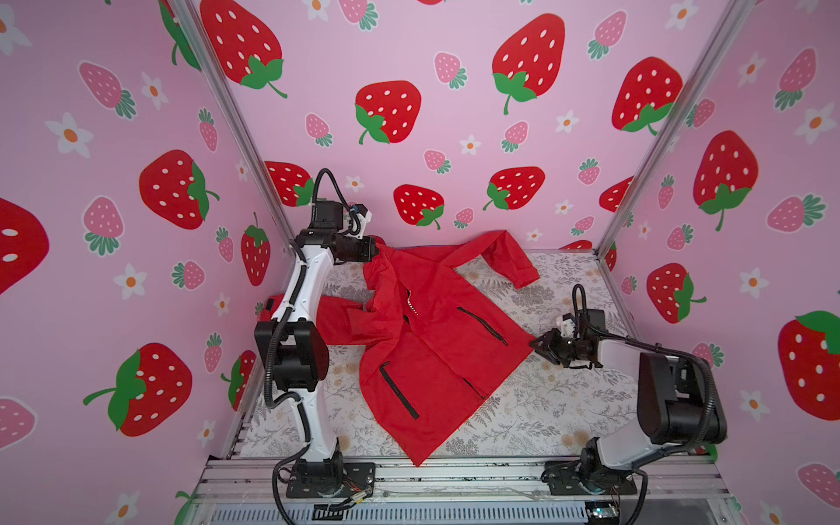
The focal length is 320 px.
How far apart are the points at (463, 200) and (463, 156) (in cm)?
16.1
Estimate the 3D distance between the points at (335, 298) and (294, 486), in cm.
54.8
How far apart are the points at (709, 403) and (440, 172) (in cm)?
86.2
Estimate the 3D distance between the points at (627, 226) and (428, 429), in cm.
94.8
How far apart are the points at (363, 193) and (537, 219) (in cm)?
62.6
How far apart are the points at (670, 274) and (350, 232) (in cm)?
89.2
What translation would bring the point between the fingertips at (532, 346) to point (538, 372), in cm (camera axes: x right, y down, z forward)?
0.9, 7.1, -2.4
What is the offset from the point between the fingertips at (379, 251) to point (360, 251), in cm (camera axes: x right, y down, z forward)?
-2.9, 1.0, -10.6
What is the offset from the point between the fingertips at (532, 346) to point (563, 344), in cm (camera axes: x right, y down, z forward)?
4.5, -2.7, -11.2
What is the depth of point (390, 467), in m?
0.778
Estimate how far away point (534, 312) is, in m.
1.063
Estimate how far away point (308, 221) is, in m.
1.159
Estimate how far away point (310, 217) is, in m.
0.718
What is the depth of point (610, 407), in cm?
86.2
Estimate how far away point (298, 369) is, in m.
0.539
